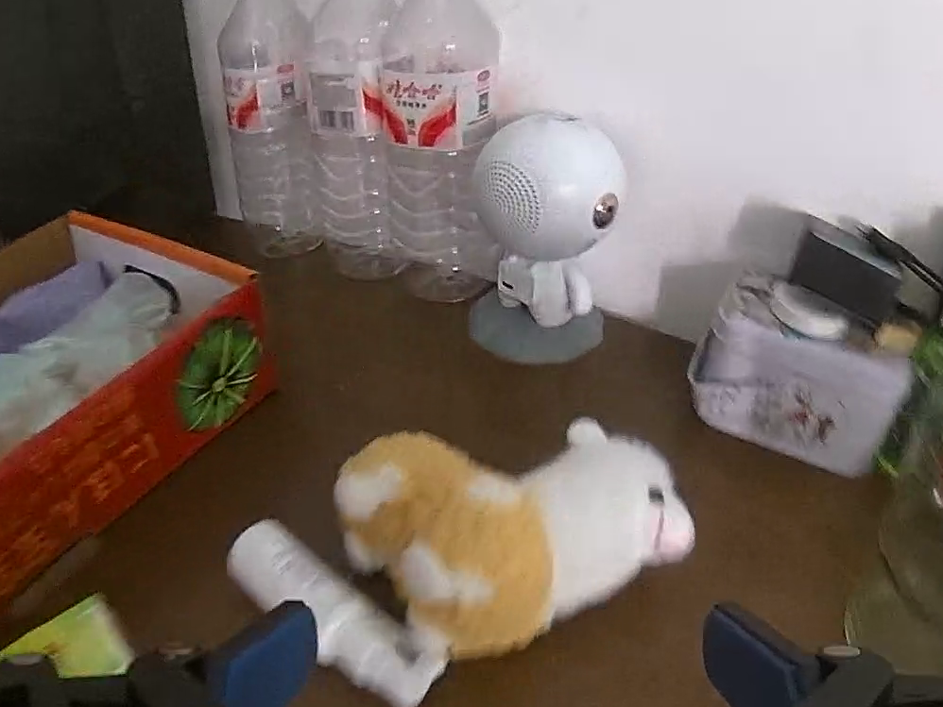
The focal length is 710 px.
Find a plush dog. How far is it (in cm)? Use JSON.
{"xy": [505, 538], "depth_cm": 23.7}
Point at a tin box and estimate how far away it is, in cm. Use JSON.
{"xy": [789, 396], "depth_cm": 33.4}
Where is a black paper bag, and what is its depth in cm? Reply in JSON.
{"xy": [80, 38], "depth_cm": 37.1}
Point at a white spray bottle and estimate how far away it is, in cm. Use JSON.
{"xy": [335, 604], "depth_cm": 25.1}
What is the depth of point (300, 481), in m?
0.33
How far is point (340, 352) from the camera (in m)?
0.41
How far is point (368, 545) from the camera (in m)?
0.27
